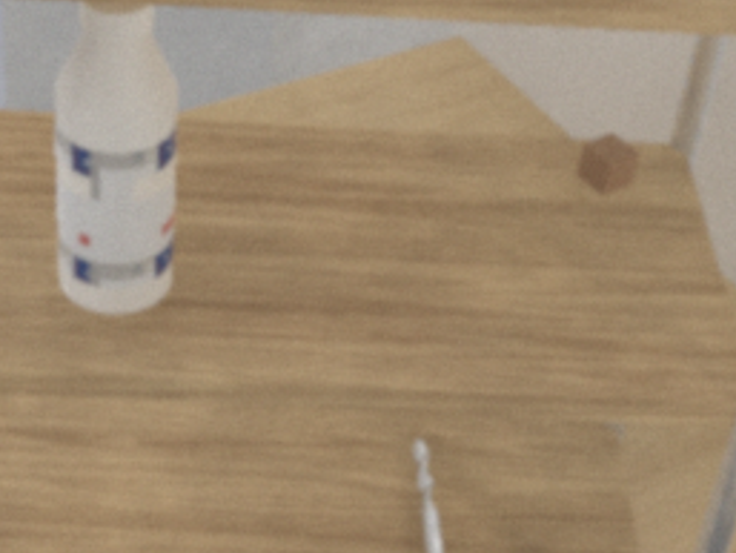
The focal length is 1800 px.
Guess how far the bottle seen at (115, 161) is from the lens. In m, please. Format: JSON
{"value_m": 0.759}
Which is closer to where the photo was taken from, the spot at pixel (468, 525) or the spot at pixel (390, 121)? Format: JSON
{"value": "spot at pixel (468, 525)"}
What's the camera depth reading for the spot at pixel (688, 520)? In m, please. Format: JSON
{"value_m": 1.053}
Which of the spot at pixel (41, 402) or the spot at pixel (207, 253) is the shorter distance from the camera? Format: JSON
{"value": "spot at pixel (207, 253)"}
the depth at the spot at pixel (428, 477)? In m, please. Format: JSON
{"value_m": 1.031}
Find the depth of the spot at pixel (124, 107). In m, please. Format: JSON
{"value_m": 0.744}
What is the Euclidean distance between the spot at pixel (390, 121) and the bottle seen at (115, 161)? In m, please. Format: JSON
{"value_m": 0.584}
